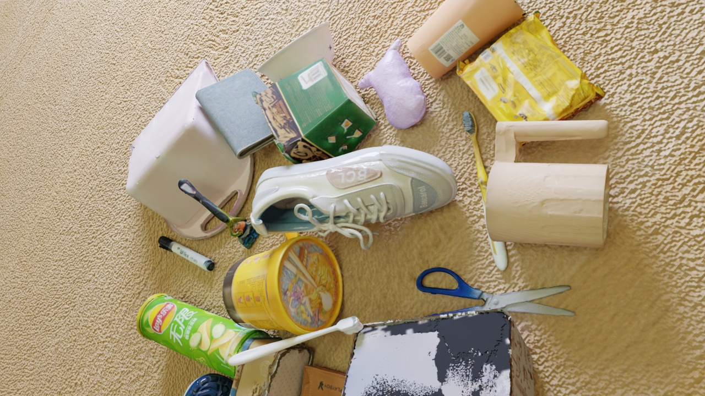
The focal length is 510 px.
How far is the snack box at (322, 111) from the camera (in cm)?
65.1
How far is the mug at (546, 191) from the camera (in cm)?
49.8
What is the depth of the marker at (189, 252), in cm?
80.2
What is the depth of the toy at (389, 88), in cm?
64.1
